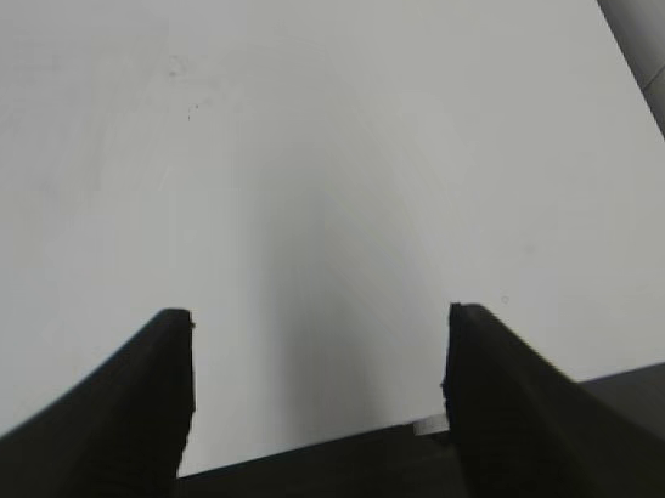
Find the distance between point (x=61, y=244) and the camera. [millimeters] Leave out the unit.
378

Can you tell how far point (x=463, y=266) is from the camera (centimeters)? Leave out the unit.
37.7

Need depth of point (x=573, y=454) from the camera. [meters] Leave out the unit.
0.072

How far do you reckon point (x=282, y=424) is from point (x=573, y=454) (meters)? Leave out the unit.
0.289

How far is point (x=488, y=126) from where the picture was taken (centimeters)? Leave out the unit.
41.1

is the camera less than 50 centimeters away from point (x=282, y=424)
yes

